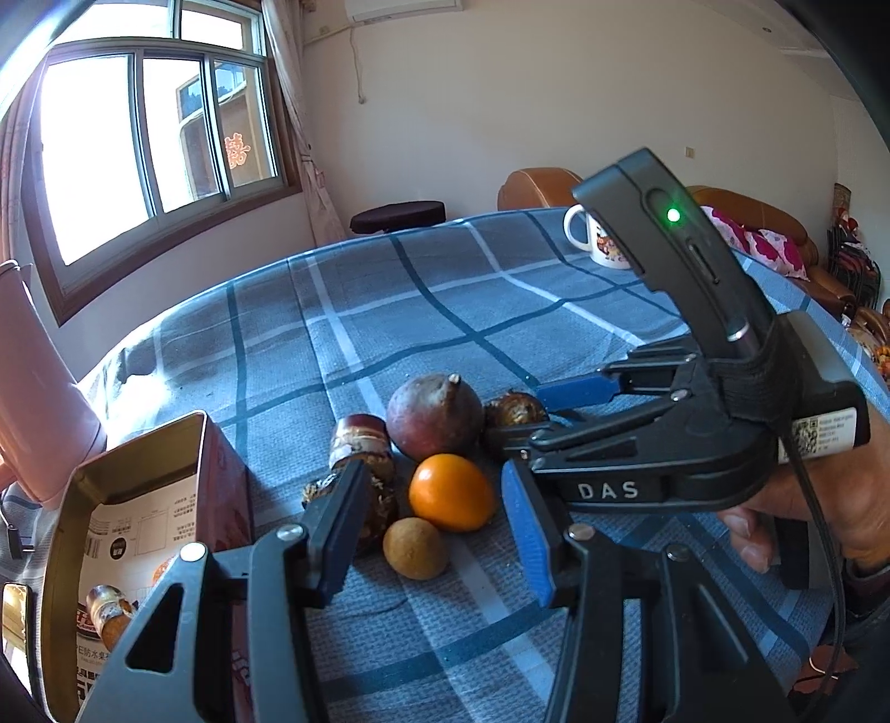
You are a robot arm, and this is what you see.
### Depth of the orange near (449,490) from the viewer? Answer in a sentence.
Its depth is about 13.9 centimeters.

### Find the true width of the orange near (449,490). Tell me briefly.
About 4.0 centimeters, judging by the image.

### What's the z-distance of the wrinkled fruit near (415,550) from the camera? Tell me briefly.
About 12.6 centimeters.

